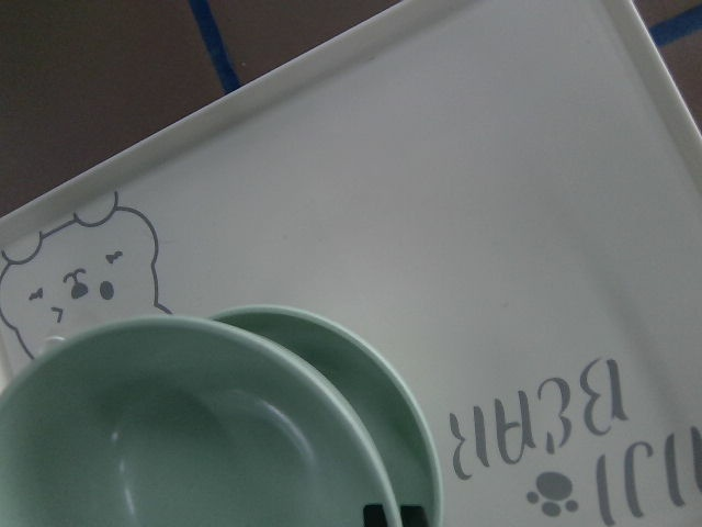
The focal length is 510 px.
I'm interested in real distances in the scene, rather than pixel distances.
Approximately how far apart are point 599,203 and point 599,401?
8.5 centimetres

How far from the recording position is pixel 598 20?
0.727 ft

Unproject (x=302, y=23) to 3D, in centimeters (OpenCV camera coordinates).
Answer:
(-2.6, -12.1, 25.8)

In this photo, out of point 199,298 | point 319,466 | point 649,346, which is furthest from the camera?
point 199,298

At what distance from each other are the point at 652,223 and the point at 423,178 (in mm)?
99

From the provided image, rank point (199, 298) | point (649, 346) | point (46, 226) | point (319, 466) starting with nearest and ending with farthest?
point (319, 466) → point (649, 346) → point (199, 298) → point (46, 226)

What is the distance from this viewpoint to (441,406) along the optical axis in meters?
0.23

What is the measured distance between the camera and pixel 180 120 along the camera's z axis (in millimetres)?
273

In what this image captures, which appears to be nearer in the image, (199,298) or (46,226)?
(199,298)

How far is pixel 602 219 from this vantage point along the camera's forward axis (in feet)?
0.72

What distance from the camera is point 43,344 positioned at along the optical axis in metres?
0.29

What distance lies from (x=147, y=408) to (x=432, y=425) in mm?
123

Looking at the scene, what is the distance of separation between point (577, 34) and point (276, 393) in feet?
0.66

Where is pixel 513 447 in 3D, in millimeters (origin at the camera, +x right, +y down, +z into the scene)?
(71, 82, 224)

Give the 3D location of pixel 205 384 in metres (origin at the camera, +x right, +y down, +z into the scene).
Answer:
(-0.055, 0.046, 0.192)

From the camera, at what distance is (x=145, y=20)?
0.28 metres

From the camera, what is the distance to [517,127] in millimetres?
229

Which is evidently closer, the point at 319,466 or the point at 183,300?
the point at 319,466

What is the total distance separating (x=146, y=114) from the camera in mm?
278

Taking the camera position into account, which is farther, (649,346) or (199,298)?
(199,298)

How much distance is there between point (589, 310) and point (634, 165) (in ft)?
0.21

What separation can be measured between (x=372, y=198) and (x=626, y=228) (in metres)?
0.11

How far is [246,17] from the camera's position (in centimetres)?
26.6
